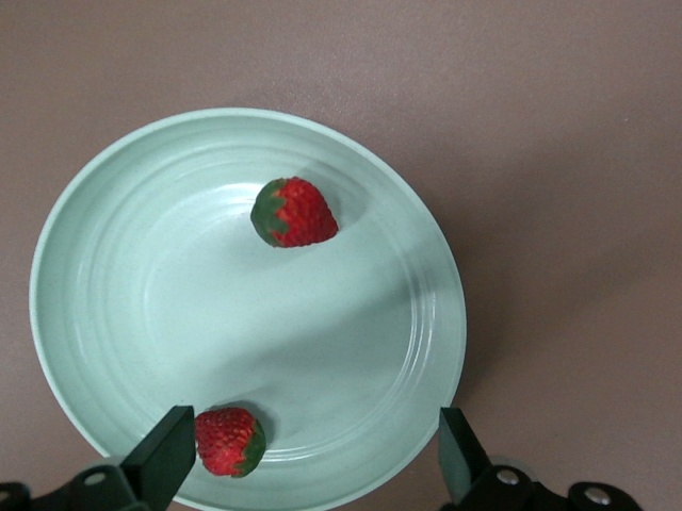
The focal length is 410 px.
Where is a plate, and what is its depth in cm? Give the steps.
Location: (117, 193)
Edge pixels: (30, 309), (465, 309)
Apparent size = 465 - 30 = 435 px
Physical size ≈ 19.4 cm
Depth = focal length * physical size / apparent size = 410 * 19.4 / 435 = 18.3 cm
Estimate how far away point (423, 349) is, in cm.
19.7
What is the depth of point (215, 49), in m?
0.184
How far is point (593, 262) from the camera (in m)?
0.197
